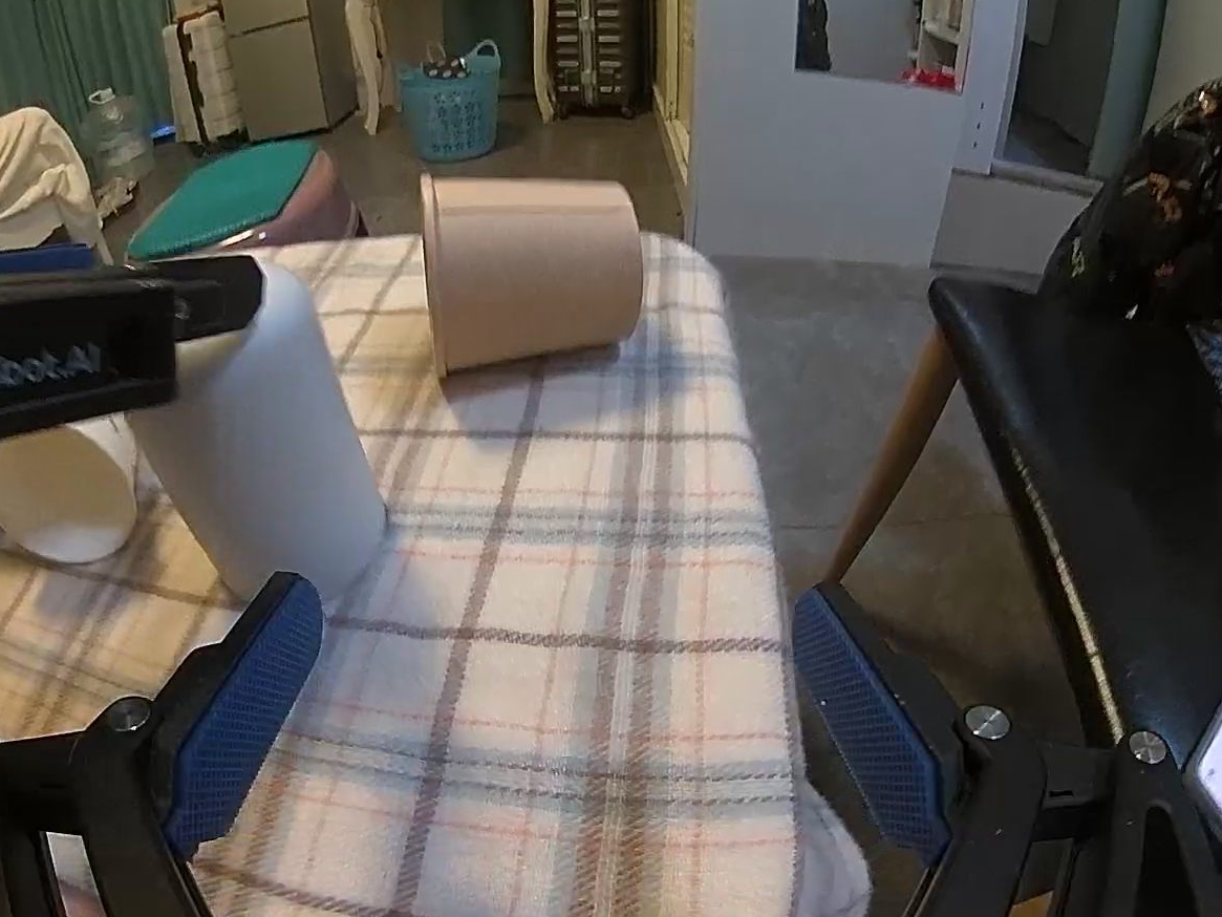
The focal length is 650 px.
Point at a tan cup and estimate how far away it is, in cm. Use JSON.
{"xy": [534, 269], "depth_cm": 25.2}
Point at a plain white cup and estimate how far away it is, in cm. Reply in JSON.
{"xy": [56, 487], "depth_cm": 19.7}
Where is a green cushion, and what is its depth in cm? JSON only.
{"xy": [242, 189], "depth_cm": 66.2}
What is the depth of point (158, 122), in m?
2.753
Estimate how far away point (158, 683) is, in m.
0.178
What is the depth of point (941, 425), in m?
0.990
